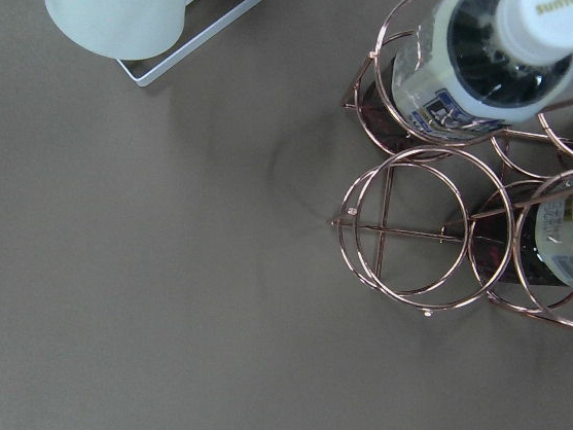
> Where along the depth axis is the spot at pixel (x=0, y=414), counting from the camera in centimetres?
35.1
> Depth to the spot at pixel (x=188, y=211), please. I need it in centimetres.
36.1
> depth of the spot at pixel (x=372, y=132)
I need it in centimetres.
36.4
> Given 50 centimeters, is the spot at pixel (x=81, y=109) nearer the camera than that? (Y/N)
Y.
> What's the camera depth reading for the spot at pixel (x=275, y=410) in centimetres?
35.7
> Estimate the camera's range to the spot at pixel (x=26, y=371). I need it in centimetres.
35.3
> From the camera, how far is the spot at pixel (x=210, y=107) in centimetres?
36.4
